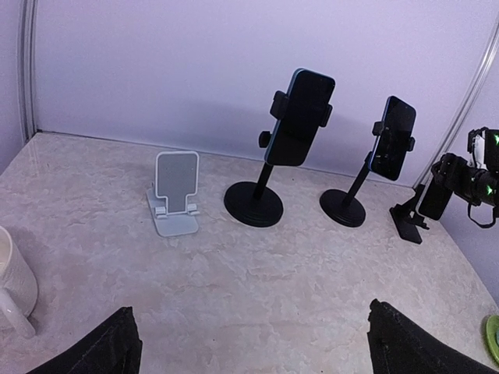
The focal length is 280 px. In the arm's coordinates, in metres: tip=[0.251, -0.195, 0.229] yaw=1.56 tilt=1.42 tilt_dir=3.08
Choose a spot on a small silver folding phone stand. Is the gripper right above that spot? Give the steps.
Small silver folding phone stand: pixel (175, 181)
Where the gripper would land: below the picture
Offset right in the picture ~ -0.065 m
Offset up in the picture ~ 0.277 m
Picture right, in the arm's axes = (cos(yaw), sin(yaw)) = (cos(1.56), sin(1.56)) = (0.011, 1.000)
Picture up, in the arm's axes = (-sin(yaw), cos(yaw)) = (-1.000, 0.011)
Move = offset right * picture right + offset up * picture up = -0.065 * (0.011, 1.000) + 0.277 * (-1.000, 0.011) = (-0.278, -0.062) m
Goal = tip + move = (0.251, -0.195) + (-0.278, -0.062) = (-0.027, -0.257) m
Distance to move = sqrt((-0.278)**2 + (-0.062)**2) = 0.285 m
Lined up (within 0.02 m)? 0.285 >= 0.02, so no
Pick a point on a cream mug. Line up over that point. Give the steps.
Cream mug: pixel (18, 280)
Where the gripper would land: below the picture
Offset right in the picture ~ -0.203 m
Offset up in the picture ~ 0.066 m
Picture right, in the arm's axes = (cos(yaw), sin(yaw)) = (cos(1.56), sin(1.56)) = (0.011, 1.000)
Picture up, in the arm's axes = (-sin(yaw), cos(yaw)) = (-1.000, 0.011)
Move = offset right * picture right + offset up * picture up = -0.203 * (0.011, 1.000) + 0.066 * (-1.000, 0.011) = (-0.068, -0.202) m
Goal = tip + move = (0.251, -0.195) + (-0.068, -0.202) = (0.183, -0.397) m
Distance to move = sqrt((-0.068)**2 + (-0.202)**2) = 0.213 m
Lined up to begin with (within 0.02 m)? 0.213 >= 0.02, so no
